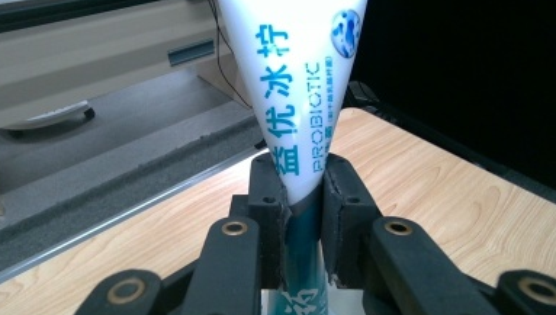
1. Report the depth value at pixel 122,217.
116.1 cm
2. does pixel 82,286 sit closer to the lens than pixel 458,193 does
Yes
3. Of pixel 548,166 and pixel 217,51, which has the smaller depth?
Pixel 548,166
